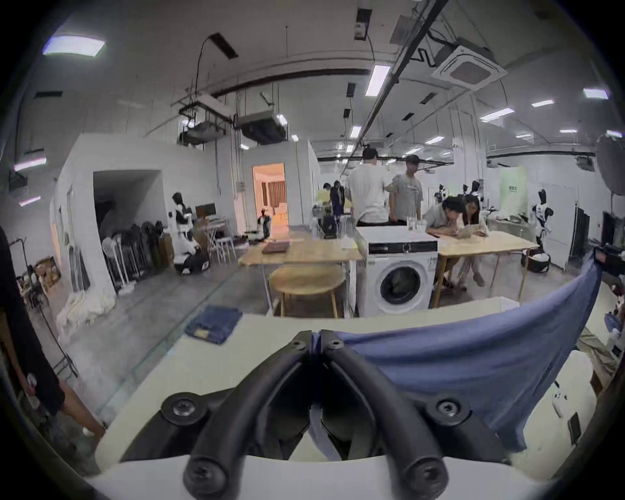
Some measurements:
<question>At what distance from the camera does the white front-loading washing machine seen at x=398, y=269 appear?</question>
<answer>About 1.297 metres from the camera.</answer>
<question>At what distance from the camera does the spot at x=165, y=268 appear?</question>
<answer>About 3.434 metres from the camera.</answer>
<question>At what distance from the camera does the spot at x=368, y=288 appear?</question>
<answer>About 1.351 metres from the camera.</answer>
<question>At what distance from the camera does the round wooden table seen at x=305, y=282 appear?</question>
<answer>About 1.657 metres from the camera.</answer>
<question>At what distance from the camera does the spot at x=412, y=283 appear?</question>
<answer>About 1.342 metres from the camera.</answer>
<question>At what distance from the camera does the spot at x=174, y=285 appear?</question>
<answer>About 2.586 metres from the camera.</answer>
